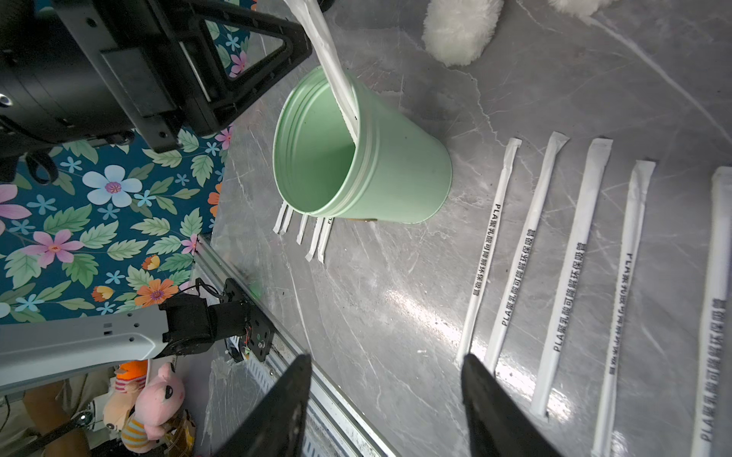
Relative to my fingertips, how far to the side is the mint-green cup? 4 millimetres to the right
The mint-green cup: still ahead of the fingertips after they advance 270 millimetres in the direction they face? Reply YES or NO. NO
